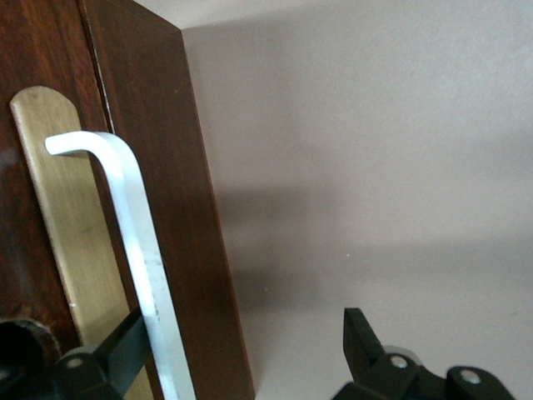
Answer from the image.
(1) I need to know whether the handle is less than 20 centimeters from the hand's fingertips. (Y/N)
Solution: Y.
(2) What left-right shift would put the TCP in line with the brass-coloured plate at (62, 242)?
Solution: 7.3 centimeters left.
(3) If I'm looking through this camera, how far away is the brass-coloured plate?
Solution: 13.0 centimeters.
